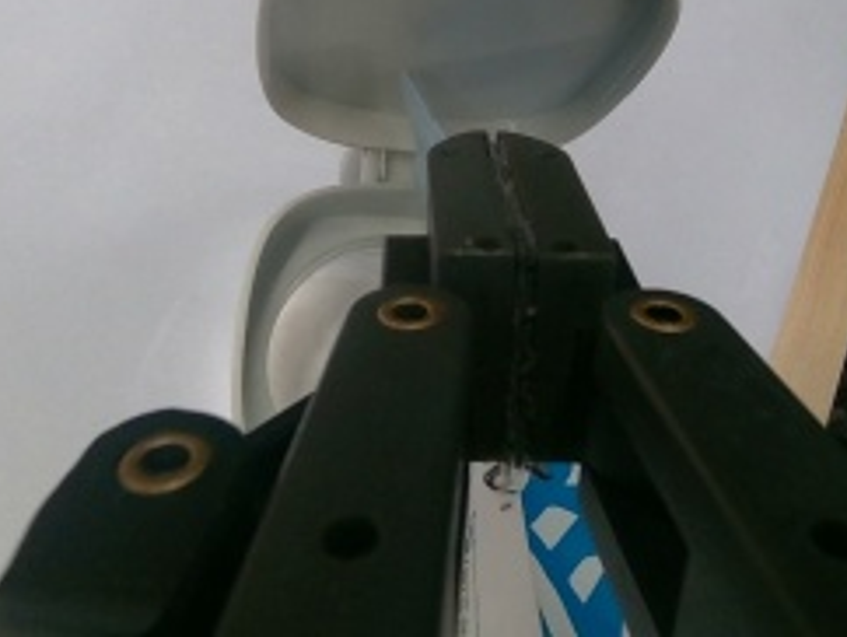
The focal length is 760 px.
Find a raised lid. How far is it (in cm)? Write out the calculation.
Location: (470, 8)
Opposite edges: (260, 3), (680, 3)
Apparent size = 680 − 260 = 420 px
Physical size ≈ 7.3 cm
Depth = focal length × physical size / apparent size = 760 × 7.3 / 420 = 13.2 cm
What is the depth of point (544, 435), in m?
0.09
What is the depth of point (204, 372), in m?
0.25
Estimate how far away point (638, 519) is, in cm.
7.5
